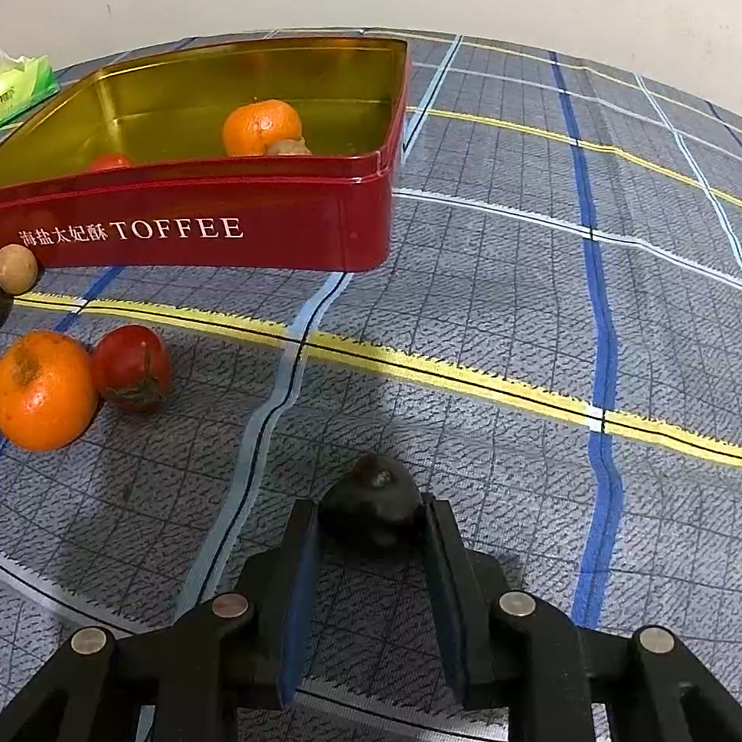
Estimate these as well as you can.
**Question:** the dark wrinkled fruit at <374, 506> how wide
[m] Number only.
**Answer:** 0.025

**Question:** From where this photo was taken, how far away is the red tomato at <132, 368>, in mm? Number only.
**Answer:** 132

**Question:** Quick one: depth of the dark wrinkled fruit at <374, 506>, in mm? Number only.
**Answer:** 112

